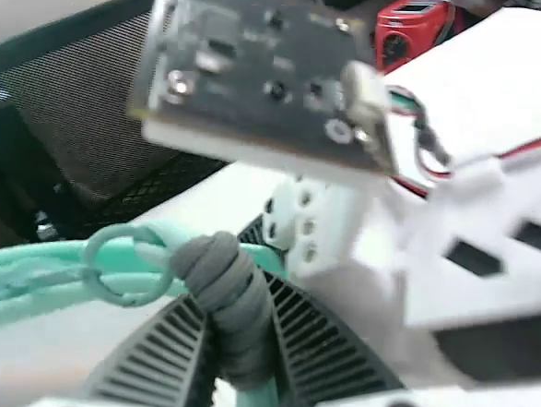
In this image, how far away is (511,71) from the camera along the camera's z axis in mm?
438

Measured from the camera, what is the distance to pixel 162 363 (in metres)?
0.09

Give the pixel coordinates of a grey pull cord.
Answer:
[225, 270]

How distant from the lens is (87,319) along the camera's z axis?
1.132ft

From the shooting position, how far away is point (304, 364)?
90 millimetres

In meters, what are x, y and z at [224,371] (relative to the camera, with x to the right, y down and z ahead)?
(-0.011, 0.041, 0.103)

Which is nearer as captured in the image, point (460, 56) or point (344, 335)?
point (344, 335)

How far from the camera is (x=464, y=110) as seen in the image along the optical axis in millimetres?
415

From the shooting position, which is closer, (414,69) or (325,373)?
(325,373)

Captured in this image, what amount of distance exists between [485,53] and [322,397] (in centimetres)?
49.6

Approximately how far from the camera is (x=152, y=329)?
97 mm

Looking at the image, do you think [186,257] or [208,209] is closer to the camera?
[186,257]

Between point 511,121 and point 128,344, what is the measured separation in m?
0.41

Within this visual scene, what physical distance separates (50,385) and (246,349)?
0.932ft

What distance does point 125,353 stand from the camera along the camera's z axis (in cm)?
9.0

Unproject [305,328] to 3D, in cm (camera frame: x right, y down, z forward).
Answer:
(0.8, 2.9, 9.9)

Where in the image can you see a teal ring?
(123, 267)

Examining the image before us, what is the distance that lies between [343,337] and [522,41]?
502mm

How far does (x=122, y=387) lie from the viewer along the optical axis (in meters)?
0.08
